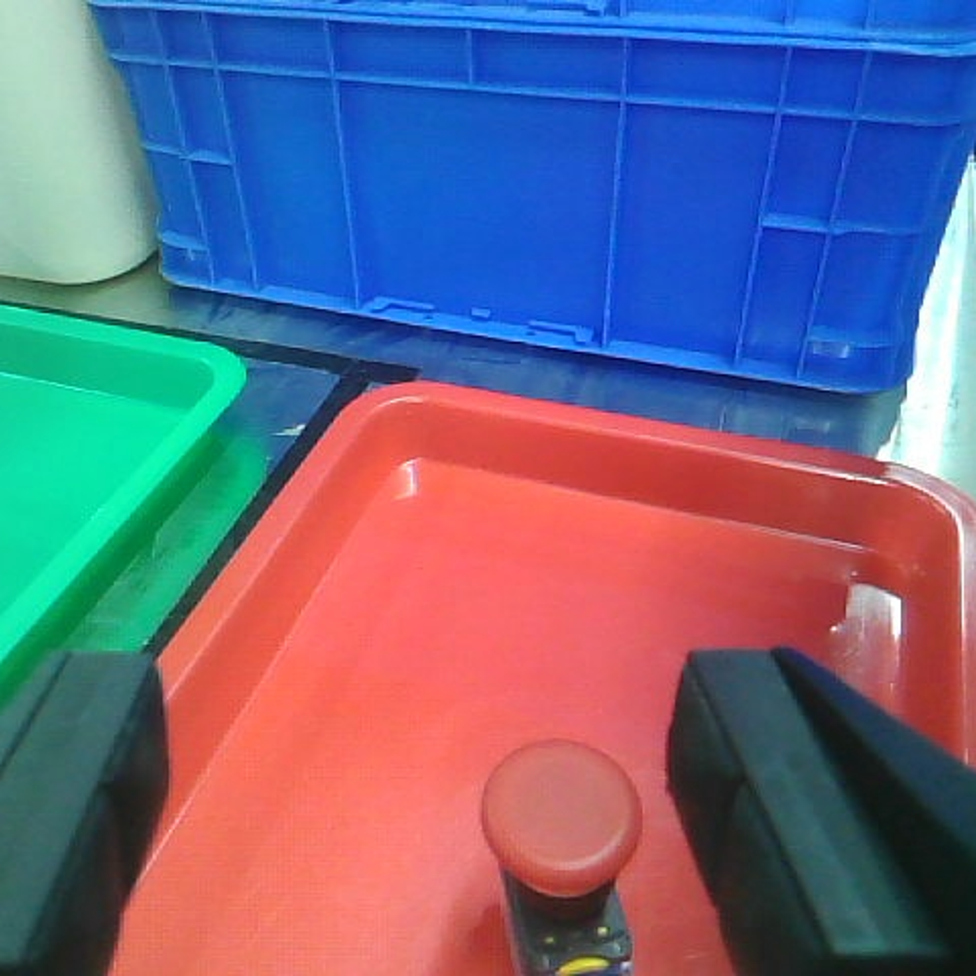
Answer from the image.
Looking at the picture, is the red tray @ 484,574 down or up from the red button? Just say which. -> up
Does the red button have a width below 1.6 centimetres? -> nope
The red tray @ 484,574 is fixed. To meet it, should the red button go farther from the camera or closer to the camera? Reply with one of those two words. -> farther
